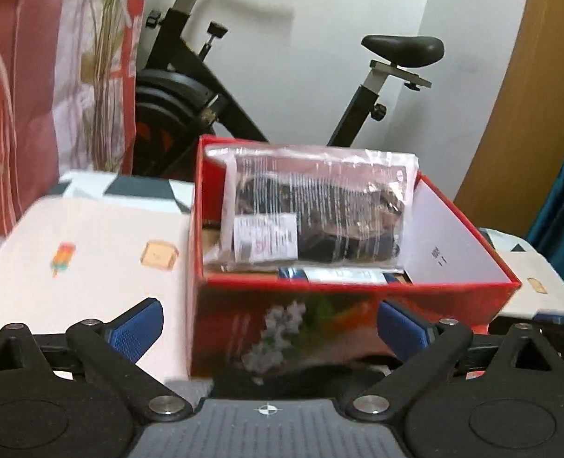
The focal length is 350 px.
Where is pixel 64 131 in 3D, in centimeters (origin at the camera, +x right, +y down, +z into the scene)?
(-32.3, -14.5, 43.2)

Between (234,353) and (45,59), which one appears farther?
(45,59)

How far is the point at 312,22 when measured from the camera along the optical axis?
1.055m

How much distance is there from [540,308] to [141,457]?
2.030 ft

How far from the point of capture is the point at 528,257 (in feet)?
1.943

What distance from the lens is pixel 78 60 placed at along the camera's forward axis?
0.410 meters

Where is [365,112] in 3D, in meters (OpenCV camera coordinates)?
(0.238, -0.329, 0.931)

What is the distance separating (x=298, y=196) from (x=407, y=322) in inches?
11.20

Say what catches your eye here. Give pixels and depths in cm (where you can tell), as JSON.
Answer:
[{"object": "red cardboard box", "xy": [229, 325], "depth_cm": 22.0}, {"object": "clear plastic packet", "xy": [313, 209]}, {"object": "white printed tablecloth", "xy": [89, 241], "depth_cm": 36.3}, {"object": "exercise bike", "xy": [229, 102], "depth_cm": 90.3}]

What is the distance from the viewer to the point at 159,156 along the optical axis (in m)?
0.930

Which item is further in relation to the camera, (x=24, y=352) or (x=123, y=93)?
(x=123, y=93)

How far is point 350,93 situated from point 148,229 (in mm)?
1037

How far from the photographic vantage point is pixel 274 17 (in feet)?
3.380

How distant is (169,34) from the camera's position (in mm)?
756

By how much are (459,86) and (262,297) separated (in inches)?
38.48

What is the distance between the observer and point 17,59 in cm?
26.5

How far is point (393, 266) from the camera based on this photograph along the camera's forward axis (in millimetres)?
430

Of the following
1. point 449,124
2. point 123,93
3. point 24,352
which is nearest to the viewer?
point 24,352
